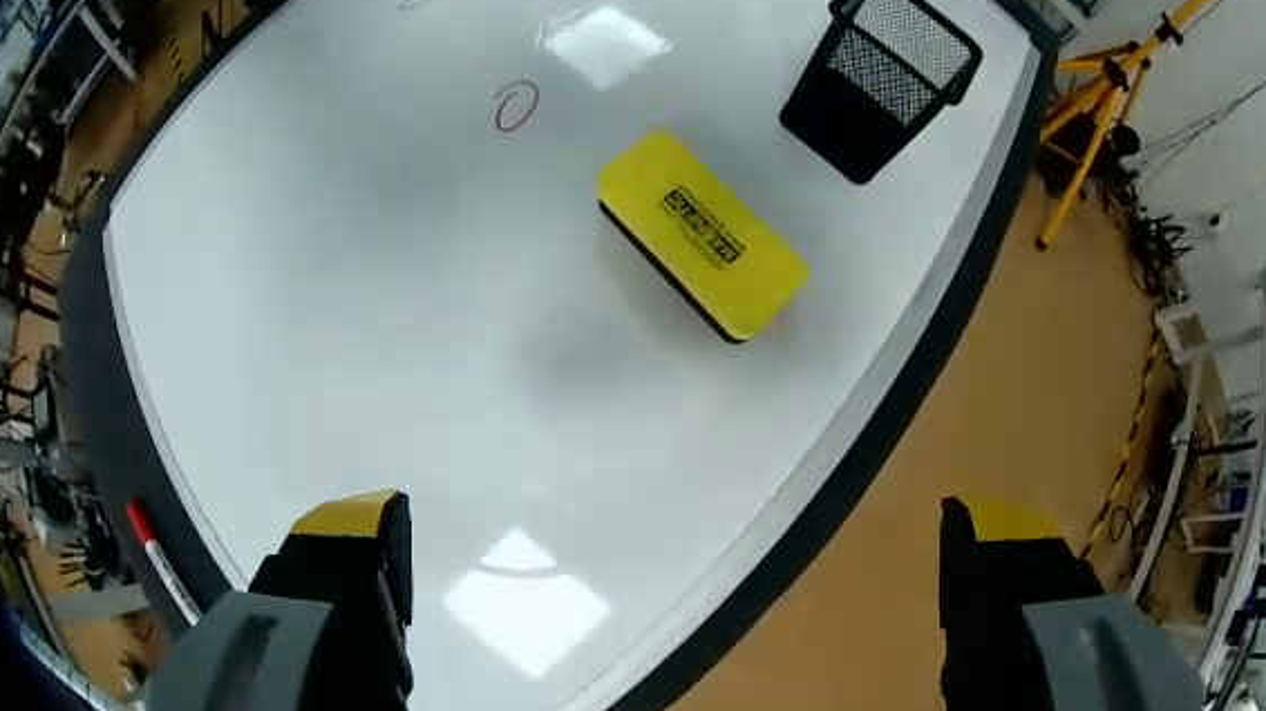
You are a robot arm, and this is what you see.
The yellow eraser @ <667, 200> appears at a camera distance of 226mm.
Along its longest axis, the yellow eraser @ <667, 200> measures 110mm.
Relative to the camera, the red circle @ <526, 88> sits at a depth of 265mm.
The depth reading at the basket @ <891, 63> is 192mm.
